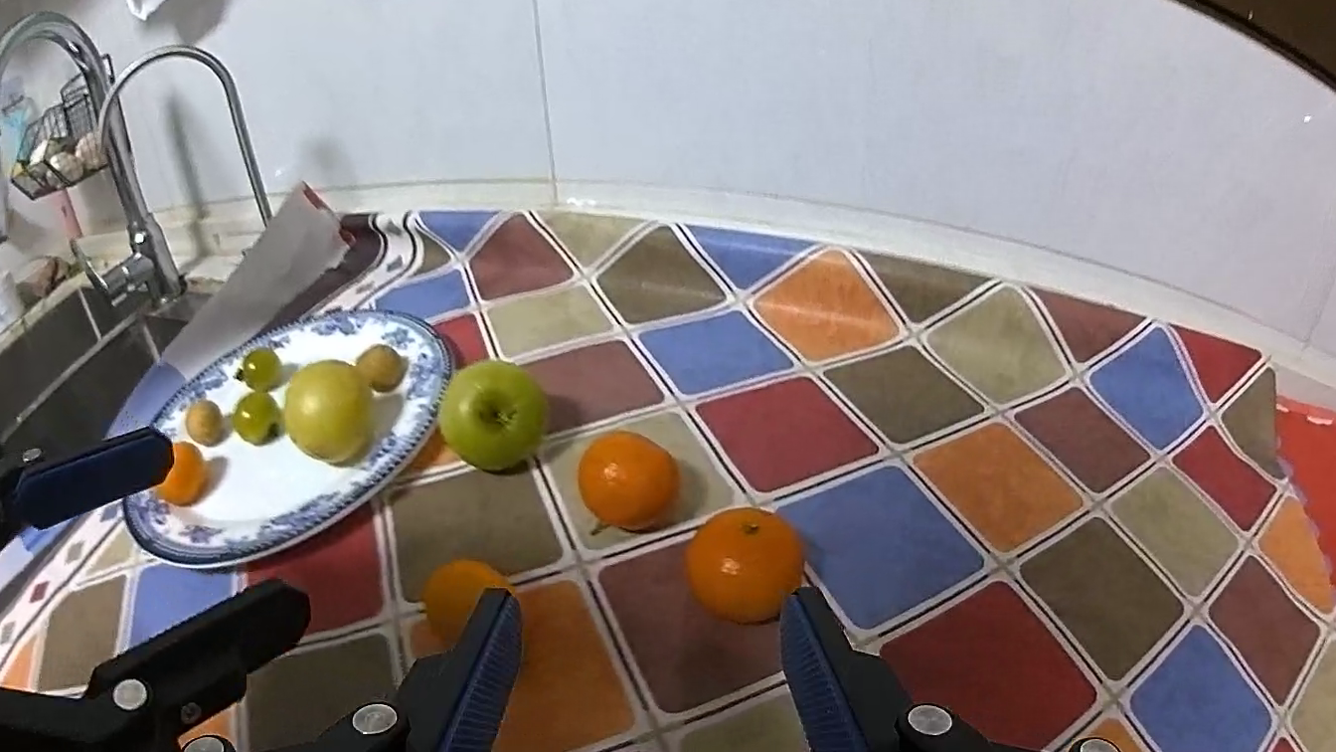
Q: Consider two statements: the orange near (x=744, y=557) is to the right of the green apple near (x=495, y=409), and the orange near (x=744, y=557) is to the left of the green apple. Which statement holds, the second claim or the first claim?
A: the first claim
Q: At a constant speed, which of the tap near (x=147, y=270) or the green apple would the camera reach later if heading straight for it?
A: the tap
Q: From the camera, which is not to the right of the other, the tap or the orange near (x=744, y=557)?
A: the tap
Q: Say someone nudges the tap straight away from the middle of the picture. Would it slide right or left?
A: left
